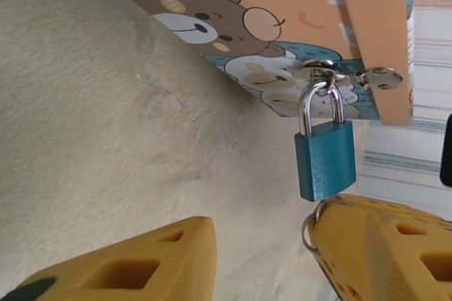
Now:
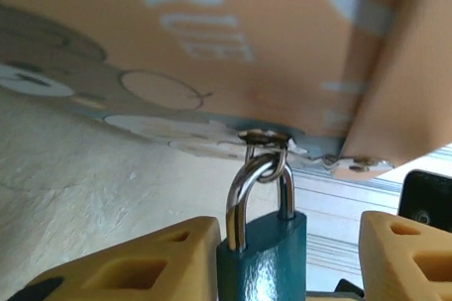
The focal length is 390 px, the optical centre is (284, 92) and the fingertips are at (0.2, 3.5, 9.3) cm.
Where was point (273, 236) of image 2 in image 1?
[329, 130]
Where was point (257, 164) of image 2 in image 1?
[316, 83]
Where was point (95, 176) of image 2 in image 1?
[219, 110]
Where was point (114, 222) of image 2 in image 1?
[230, 147]
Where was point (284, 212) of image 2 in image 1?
[336, 118]
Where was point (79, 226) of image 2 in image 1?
[212, 141]
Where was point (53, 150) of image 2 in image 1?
[197, 86]
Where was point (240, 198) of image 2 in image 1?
[306, 106]
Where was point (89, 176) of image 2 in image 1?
[216, 109]
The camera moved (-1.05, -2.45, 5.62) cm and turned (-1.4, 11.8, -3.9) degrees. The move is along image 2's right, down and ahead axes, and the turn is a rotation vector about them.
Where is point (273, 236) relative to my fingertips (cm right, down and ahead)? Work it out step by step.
Match in image 1: (329, 130)
Lens distortion: small
Without the rotation = (329, 130) rotated by (1.4, -11.8, 3.9) degrees = (246, 121)
Shift in y = 121 − 236 = -115 px
Pixels from centre = 121 − 92 = 29 px
Depth = (focal length × move down − pixels from centre × move ahead) ÷ shift = (390 × (-2.45) − 29 × 5.62) ÷ (-115) = (-955.5 − 162.98) ÷ (-115) = -1118.48 ÷ (-115) = 9.7 cm
Right of the camera = (x − centre x) × depth ÷ focal length = (273 − 284) × 9.7 ÷ 390 = -0.3 cm
Down from the camera = (y − centre y) × depth ÷ focal length = (236 − 92) × 9.7 ÷ 390 = 3.6 cm
Offset = (right, down, depth) − fingertips = (-0.3, 3.6, 9.7) − (0.2, 3.5, 9.3) = (-0.5, 0.1, 0.4) cm
Would the fingertips close on that exact spot? yes
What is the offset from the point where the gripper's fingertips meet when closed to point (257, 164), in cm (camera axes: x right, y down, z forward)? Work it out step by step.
Match in image 1: (316, 83)
Lens distortion: small
Without the rotation = (316, 83) rotated by (1.4, -11.8, 3.9) degrees = (236, 73)
Shift in y = 73 − 164 = -91 px
Pixels from centre = 73 − 92 = -19 px
Depth = (focal length × move down − pixels from centre × move ahead) ÷ shift = (390 × (-2.45) − (-19) × 5.62) ÷ (-91) = (-955.5 − (-106.78)) ÷ (-91) = -848.72 ÷ (-91) = 9.3 cm
Right of the camera = (x − centre x) × depth ÷ focal length = (257 − 284) × 9.3 ÷ 390 = -0.6 cm
Down from the camera = (y − centre y) × depth ÷ focal length = (164 − 92) × 9.3 ÷ 390 = 1.7 cm
Offset = (right, down, depth) − fingertips = (-0.6, 1.7, 9.3) − (0.2, 3.5, 9.3) = (-0.8, -1.8, 0.0) cm
Would the fingertips close on that exact spot? maybe
